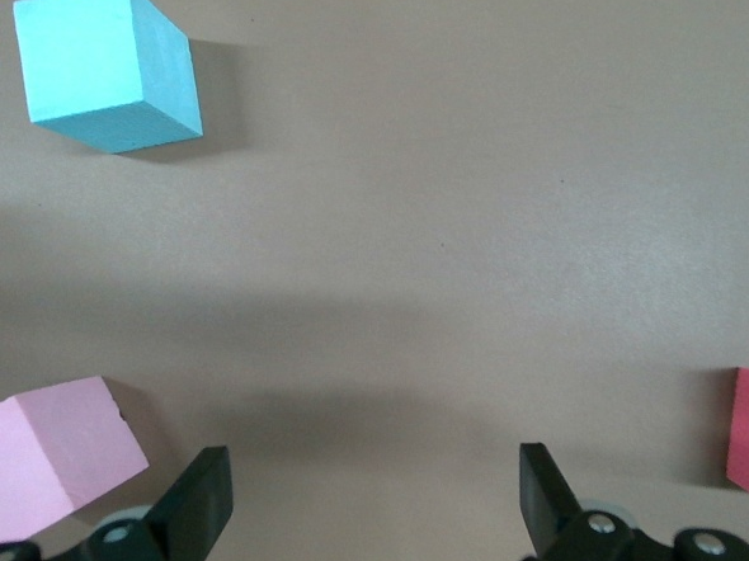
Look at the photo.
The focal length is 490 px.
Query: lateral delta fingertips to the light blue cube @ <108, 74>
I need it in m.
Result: 0.133 meters left, approximately.
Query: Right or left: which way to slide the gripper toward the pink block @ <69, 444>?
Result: My answer: left.
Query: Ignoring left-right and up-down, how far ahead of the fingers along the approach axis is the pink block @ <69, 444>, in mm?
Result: The pink block @ <69, 444>: 76 millimeters.
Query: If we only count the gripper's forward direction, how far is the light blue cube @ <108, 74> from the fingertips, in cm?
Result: Estimated 8.9 centimeters.
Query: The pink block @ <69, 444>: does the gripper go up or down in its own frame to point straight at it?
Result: Go down.
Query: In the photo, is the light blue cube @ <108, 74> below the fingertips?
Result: No.
